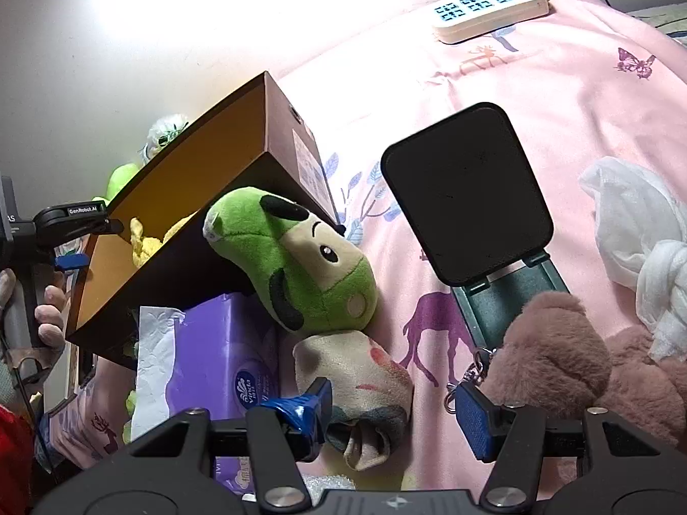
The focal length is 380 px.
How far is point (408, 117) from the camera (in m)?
0.381
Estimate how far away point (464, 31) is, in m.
0.415
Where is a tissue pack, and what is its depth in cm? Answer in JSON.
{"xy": [212, 357], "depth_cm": 24.7}
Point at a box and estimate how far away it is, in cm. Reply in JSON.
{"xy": [463, 183], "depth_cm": 18.4}
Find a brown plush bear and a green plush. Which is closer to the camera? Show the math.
Brown plush bear: at (552, 362), depth ≈ 16.0 cm
Green plush: at (311, 277), depth ≈ 22.9 cm
Compare the depths: 16.0 < 22.9
Answer: brown plush bear
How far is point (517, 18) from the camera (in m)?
0.400
